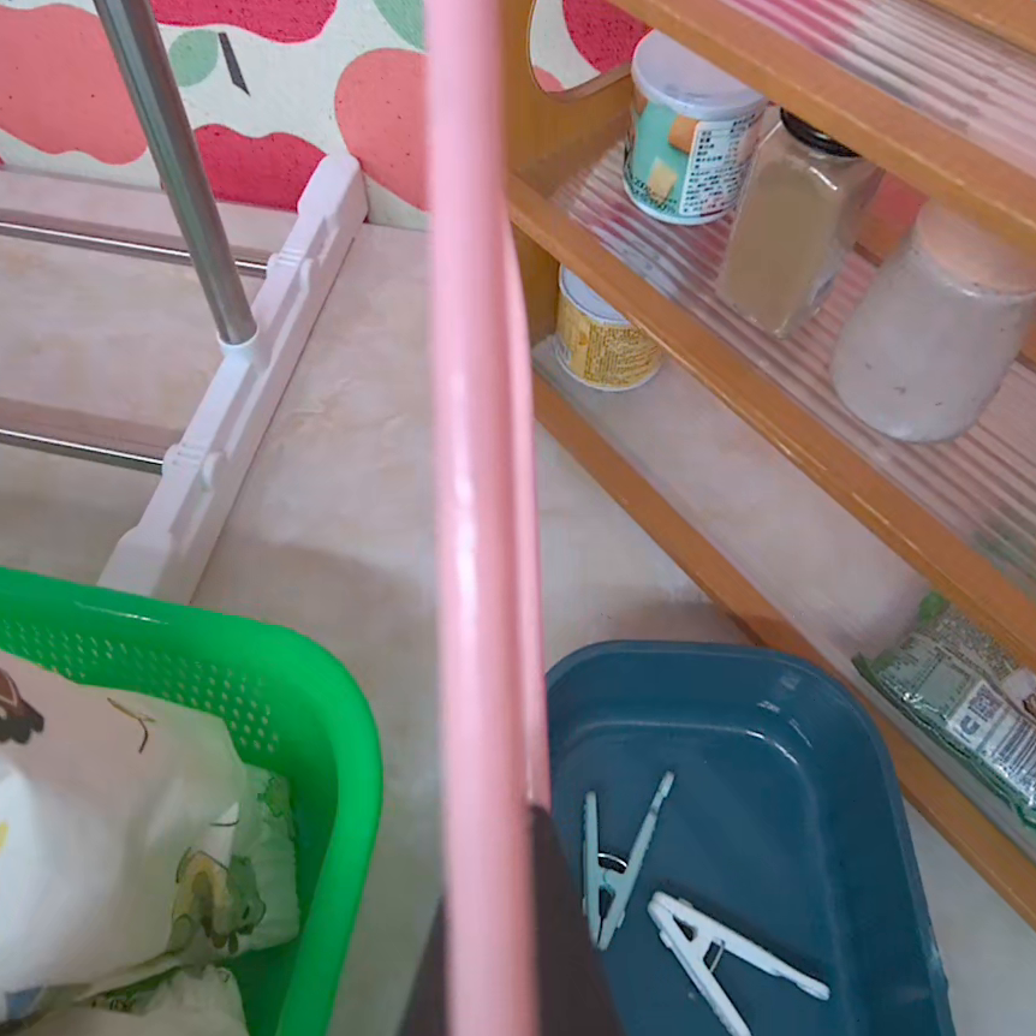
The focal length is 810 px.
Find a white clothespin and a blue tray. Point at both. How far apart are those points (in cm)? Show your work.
White clothespin: pixel (688, 930), depth ≈ 36.9 cm
Blue tray: pixel (784, 826), depth ≈ 39.6 cm
Difference across the image ≈ 6.2 cm
Depth difference = 39.6 - 36.9 = 2.7 cm
Distance = √(difference across the image² + depth difference²) = √(6.2² + 2.7²) = 6.8 cm
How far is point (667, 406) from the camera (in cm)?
54.5
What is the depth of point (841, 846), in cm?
38.0
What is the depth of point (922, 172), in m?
0.236
